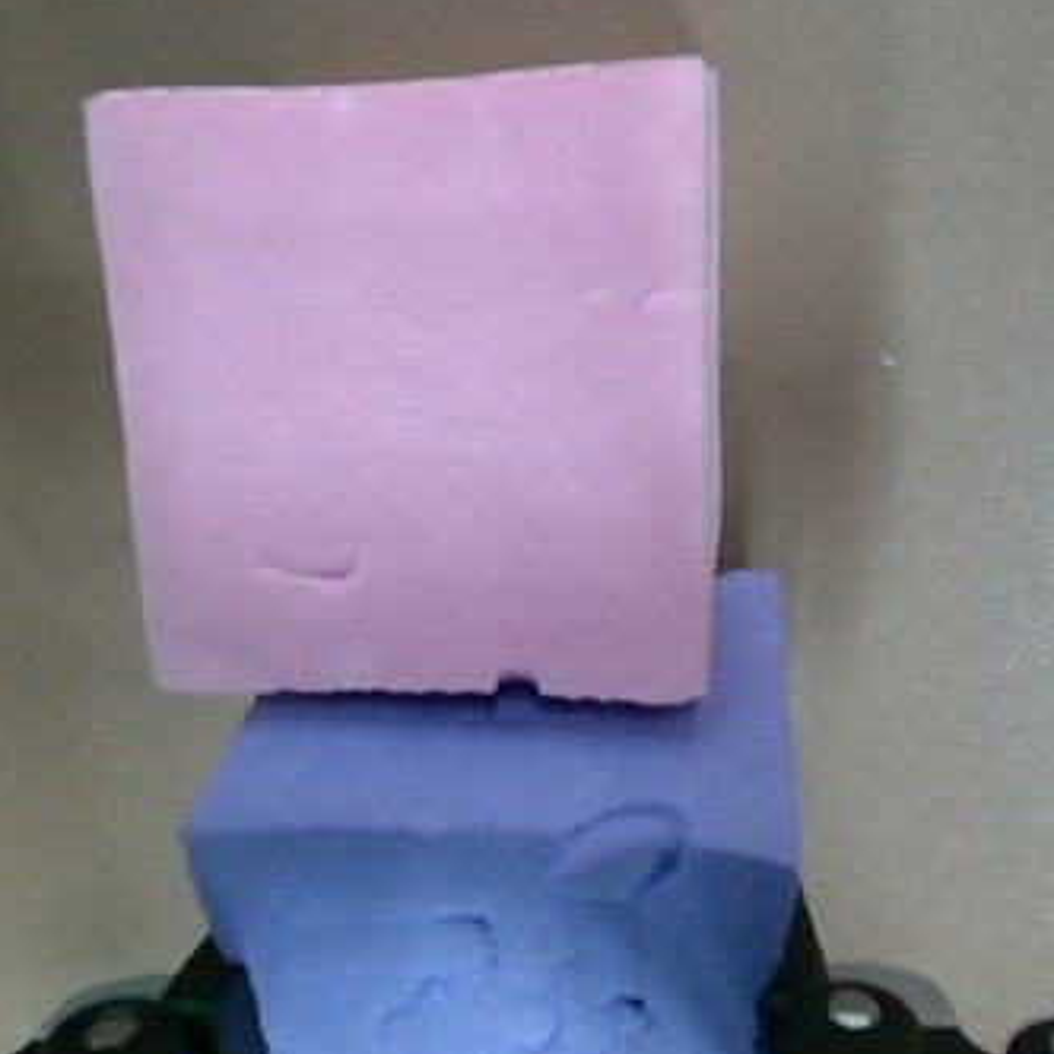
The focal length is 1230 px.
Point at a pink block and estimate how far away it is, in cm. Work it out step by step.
Position in the image: (414, 306)
Edge pixels: (398, 84), (435, 689)
Apparent size = √((435 - 398)² + (689 - 84)²) = 606 px
Physical size ≈ 6.1 cm
Depth = focal length × physical size / apparent size = 1230 × 6.1 / 606 = 12.4 cm
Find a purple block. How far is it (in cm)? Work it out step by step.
Position in the image: (506, 915)
Edge pixels: (215, 931), (794, 881)
Apparent size = √((794 - 215)² + (931 - 881)²) = 581 px
Physical size ≈ 5.9 cm
Depth = focal length × physical size / apparent size = 1230 × 5.9 / 581 = 12.5 cm
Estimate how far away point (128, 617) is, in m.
0.199
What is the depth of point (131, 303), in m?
0.123
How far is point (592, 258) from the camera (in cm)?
11.6
